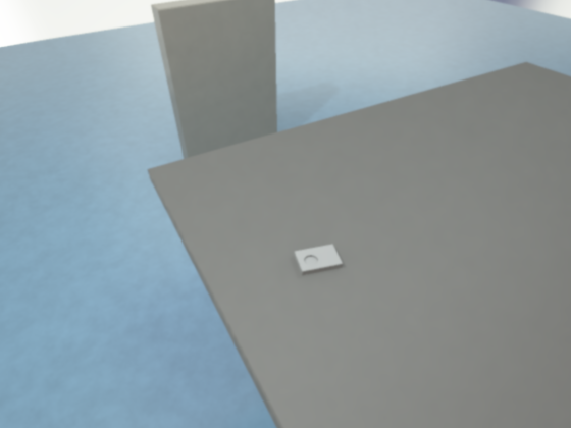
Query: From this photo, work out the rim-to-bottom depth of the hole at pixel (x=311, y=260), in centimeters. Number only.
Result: 0.4
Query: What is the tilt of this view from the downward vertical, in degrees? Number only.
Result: 50
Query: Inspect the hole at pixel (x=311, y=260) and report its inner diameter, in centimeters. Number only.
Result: 2.1
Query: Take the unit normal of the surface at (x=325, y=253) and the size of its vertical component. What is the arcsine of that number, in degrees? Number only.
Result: 90
